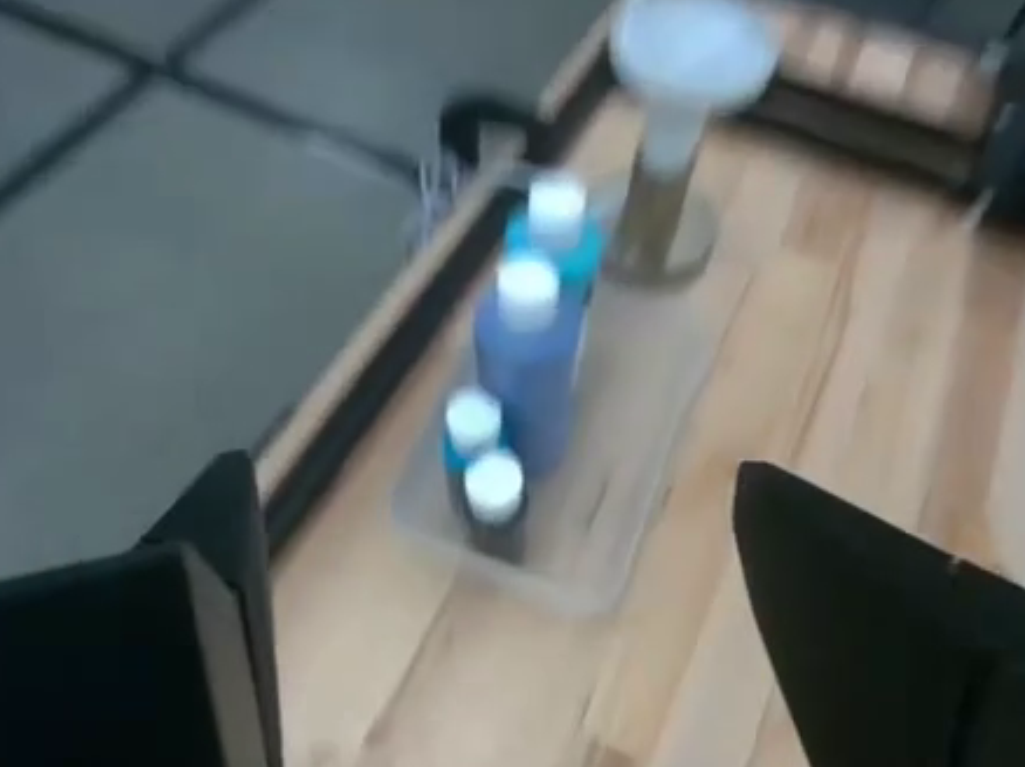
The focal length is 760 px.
(1) Does the white cap @ (492, 480) measure less than 4cm from side to side?
Solution: Yep
(2) Distance of the tall blue bottle @ (527, 316) from the lens?
Solution: 33.7cm
